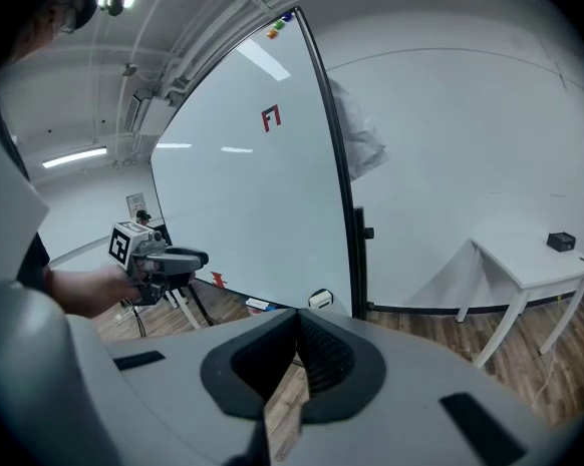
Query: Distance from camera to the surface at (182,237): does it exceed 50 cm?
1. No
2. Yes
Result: 2
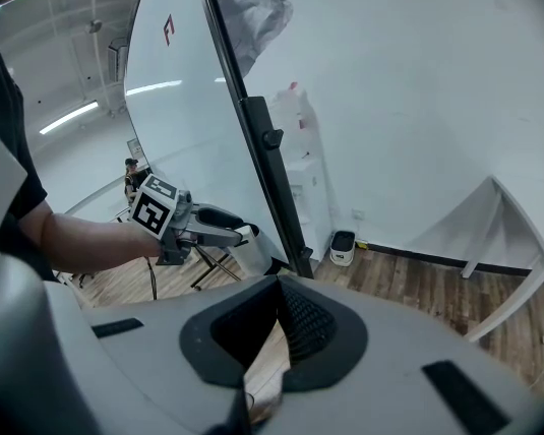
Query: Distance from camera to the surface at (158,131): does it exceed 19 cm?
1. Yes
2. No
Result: 1
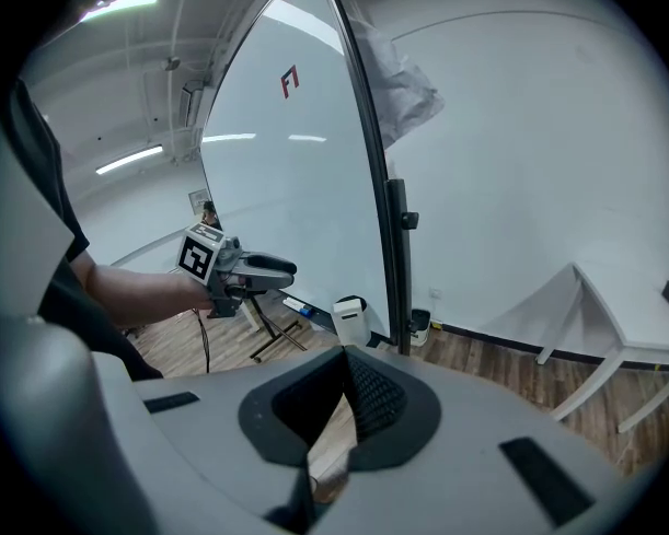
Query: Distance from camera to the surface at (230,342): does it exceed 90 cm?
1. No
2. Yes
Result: 2
